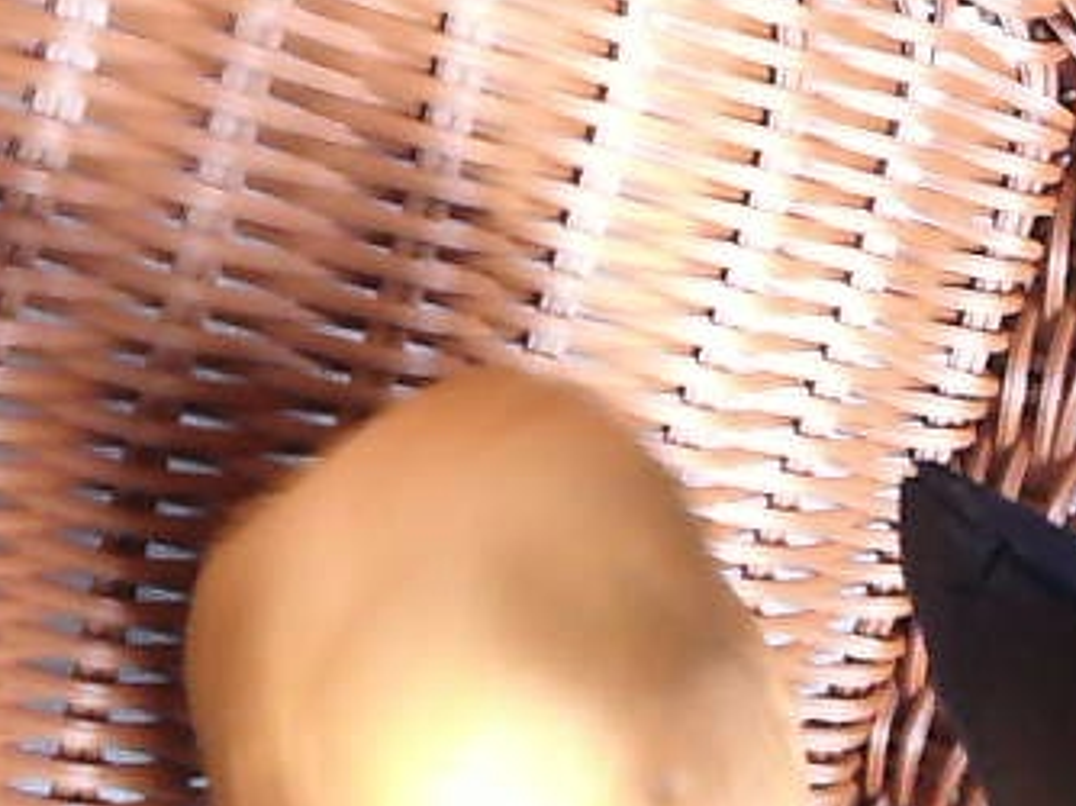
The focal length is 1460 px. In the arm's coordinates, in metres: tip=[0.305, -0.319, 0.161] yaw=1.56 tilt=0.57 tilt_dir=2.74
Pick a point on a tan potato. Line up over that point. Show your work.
Tan potato: pixel (491, 720)
Going straight down, the gripper lands at: (426, 517)
Error right in the picture ~ 0.002 m
Error up in the picture ~ -0.016 m
Picture right, in the arm's axes = (cos(yaw), sin(yaw)) = (cos(1.56), sin(1.56)) = (0.011, 1.000)
Picture up, in the arm's axes = (-sin(yaw), cos(yaw)) = (-1.000, 0.011)
Move = error right * picture right + error up * picture up = 0.002 * (0.011, 1.000) + (-0.016) * (-1.000, 0.011) = (0.016, 0.002) m
Goal = tip + move = (0.305, -0.319) + (0.016, 0.002) = (0.321, -0.317) m
Distance to move = sqrt(0.016**2 + 0.002**2) = 0.016 m
Lined up to begin with (within 0.02 m)? 0.016 < 0.02, so yes
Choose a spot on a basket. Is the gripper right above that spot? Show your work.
Basket: pixel (858, 33)
Going straight down, the gripper lands at: (426, 517)
Error right in the picture ~ 0.069 m
Error up in the picture ~ 0.062 m
Picture right, in the arm's axes = (cos(yaw), sin(yaw)) = (cos(1.56), sin(1.56)) = (0.011, 1.000)
Picture up, in the arm's axes = (-sin(yaw), cos(yaw)) = (-1.000, 0.011)
Move = error right * picture right + error up * picture up = 0.069 * (0.011, 1.000) + 0.062 * (-1.000, 0.011) = (-0.061, 0.070) m
Goal = tip + move = (0.305, -0.319) + (-0.061, 0.070) = (0.244, -0.249) m
Distance to move = sqrt((-0.061)**2 + 0.070**2) = 0.093 m
Lined up (within 0.02 m)? 0.093 >= 0.02, so no
